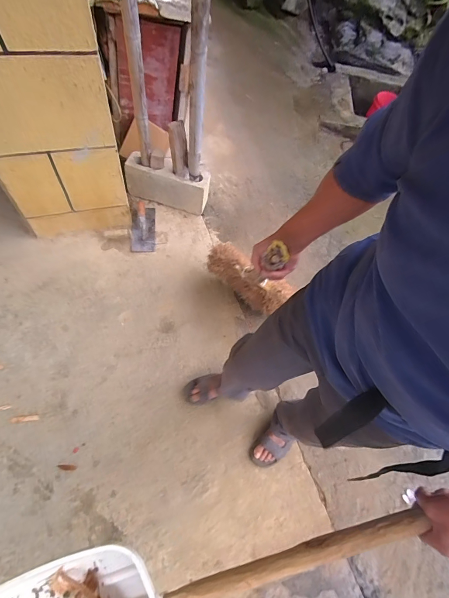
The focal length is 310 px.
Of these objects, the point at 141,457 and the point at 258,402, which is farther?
the point at 258,402

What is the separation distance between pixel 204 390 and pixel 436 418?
0.935 m

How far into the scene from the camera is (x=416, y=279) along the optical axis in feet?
0.786

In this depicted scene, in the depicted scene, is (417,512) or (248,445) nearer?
(417,512)

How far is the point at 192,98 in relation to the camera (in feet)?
3.745

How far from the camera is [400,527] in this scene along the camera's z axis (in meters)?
0.486

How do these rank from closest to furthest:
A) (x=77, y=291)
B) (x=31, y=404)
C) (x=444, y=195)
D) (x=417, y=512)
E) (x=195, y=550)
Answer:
(x=444, y=195) < (x=417, y=512) < (x=195, y=550) < (x=31, y=404) < (x=77, y=291)

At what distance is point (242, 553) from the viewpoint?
1012 millimetres

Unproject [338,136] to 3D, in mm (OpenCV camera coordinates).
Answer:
(840, -1198, 2309)

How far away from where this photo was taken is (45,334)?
1252 millimetres

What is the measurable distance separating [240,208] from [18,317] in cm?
116.8

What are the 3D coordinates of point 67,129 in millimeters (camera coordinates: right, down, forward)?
(-520, -562, 1039)

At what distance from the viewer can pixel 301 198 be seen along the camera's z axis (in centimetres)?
184.5

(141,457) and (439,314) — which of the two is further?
(141,457)

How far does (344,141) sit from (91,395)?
2.387 meters

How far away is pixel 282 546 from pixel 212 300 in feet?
3.023

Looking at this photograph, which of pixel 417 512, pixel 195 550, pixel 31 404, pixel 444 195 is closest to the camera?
pixel 444 195

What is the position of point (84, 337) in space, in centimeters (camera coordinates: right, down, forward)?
(-56.8, 15.6, 126.5)

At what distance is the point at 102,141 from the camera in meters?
1.114

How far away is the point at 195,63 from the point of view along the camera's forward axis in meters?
1.030

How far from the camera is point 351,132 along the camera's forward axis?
2.307 meters

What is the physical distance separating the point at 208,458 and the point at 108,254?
97.4 centimetres

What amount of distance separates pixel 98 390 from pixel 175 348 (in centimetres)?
32.3
